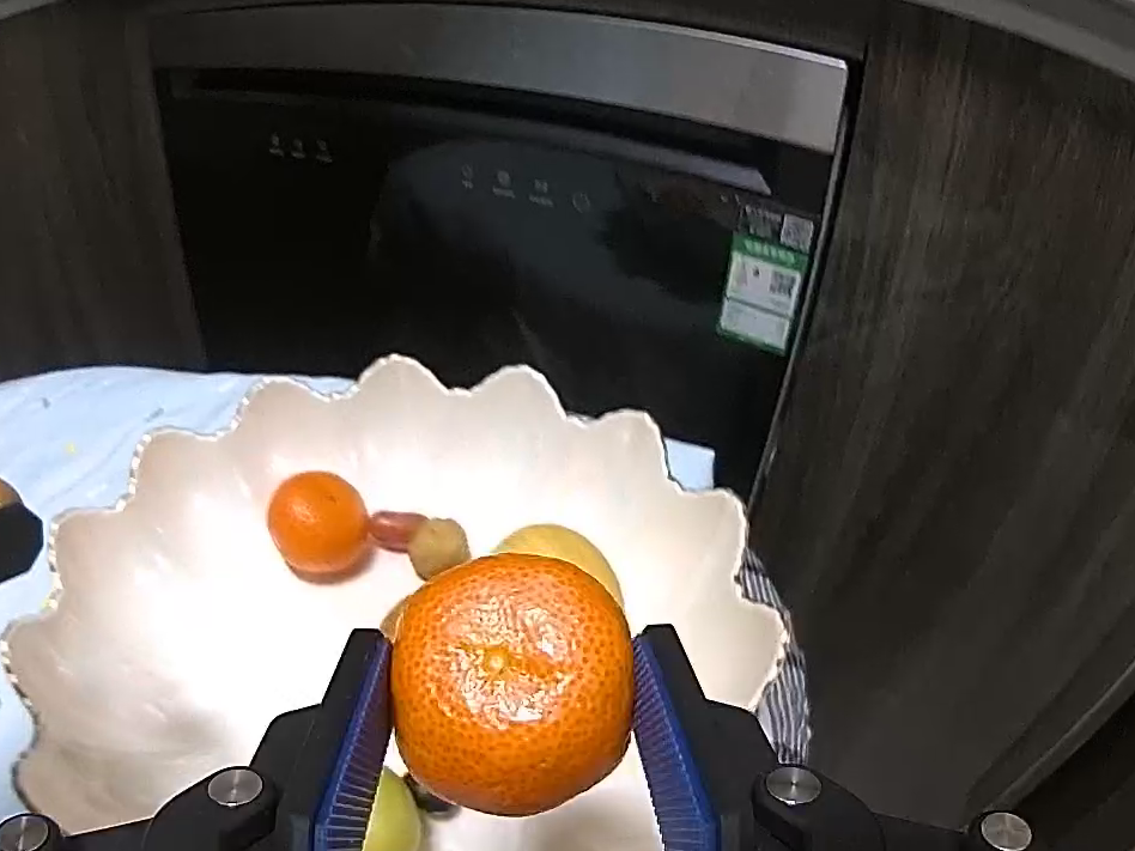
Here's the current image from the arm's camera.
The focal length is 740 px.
<question>Placing a thin print of this photo face up on a lightbox and looking down, which side would the green fruit at (395, 830) appear on: right or left?</question>
<answer>left</answer>
<question>If y coordinates were measured upward from the bottom edge of the photo, which of the mandarin at (316, 516) or the green fruit at (395, 830) would have the larger y?</question>
<answer>the mandarin</answer>
<question>If the aim is to nudge the mandarin at (316, 516) so it ends up nearer the big orange at (509, 651), should the gripper contact the mandarin at (316, 516) on its right or left side from the camera's perspective?</question>
<answer>left</answer>
